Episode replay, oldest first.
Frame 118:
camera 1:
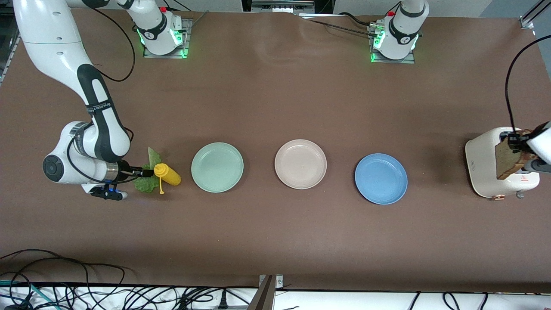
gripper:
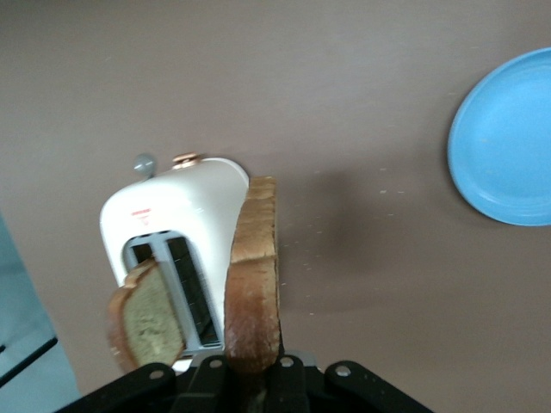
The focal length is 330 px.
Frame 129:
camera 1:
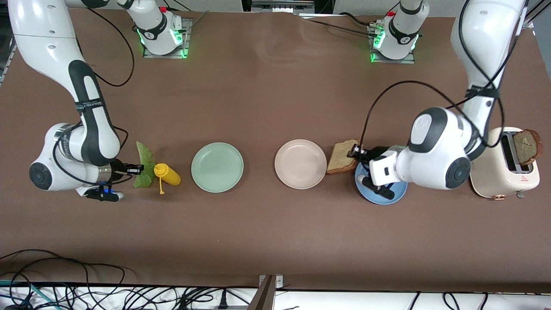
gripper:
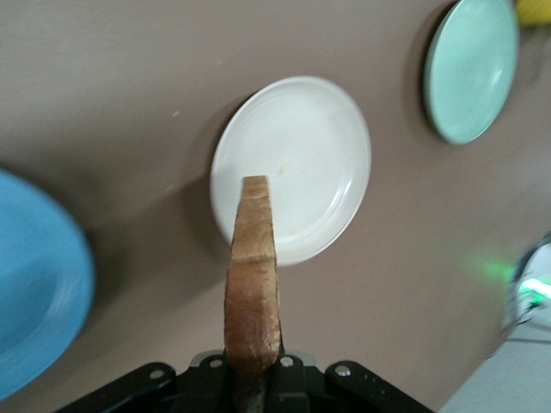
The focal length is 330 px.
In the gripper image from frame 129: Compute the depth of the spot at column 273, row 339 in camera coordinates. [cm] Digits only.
11.1
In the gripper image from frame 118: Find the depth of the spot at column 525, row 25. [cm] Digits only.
36.6
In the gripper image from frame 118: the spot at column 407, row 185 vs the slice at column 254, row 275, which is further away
spot at column 407, row 185
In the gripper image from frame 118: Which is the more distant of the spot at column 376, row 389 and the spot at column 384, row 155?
spot at column 384, row 155
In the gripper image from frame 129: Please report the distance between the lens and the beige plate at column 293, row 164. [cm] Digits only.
36.1
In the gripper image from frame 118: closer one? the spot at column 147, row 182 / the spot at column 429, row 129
spot at column 147, row 182
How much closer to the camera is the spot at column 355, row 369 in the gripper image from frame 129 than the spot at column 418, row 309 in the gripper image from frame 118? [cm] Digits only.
36.5
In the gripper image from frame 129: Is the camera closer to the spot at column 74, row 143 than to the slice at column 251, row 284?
No
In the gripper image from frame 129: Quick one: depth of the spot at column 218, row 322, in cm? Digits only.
38.0
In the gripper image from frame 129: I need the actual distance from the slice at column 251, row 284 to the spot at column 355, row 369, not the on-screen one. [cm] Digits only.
4.5
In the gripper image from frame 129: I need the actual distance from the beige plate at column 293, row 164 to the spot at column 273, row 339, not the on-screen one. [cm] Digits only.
26.7
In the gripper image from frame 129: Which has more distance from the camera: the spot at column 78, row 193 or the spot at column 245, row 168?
spot at column 245, row 168
